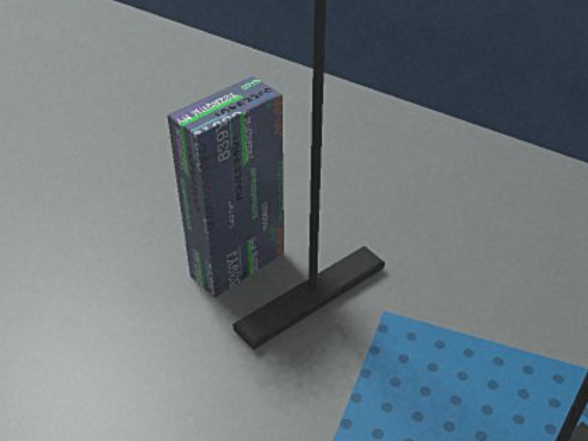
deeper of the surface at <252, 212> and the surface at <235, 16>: surface at <235, 16>
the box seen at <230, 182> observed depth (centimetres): 62.6
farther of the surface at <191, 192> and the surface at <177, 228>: surface at <177, 228>
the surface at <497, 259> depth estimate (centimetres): 73.4
